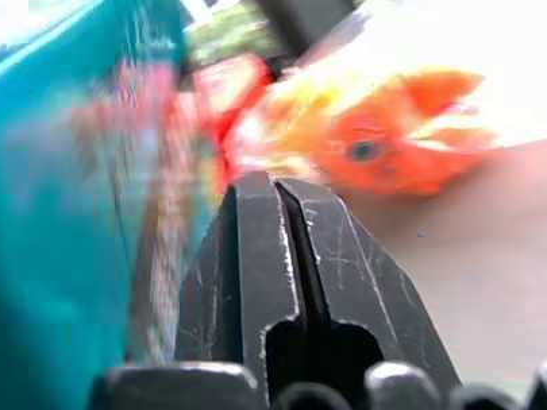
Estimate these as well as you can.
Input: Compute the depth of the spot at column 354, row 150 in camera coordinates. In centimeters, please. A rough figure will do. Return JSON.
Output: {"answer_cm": 31}
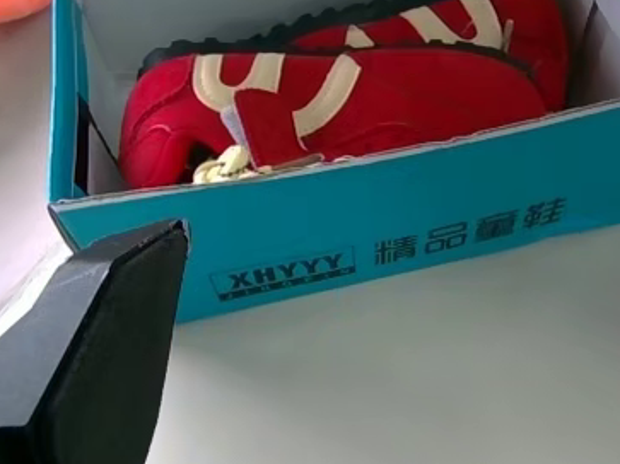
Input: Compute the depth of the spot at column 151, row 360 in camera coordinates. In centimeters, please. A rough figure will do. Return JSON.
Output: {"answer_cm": 9}
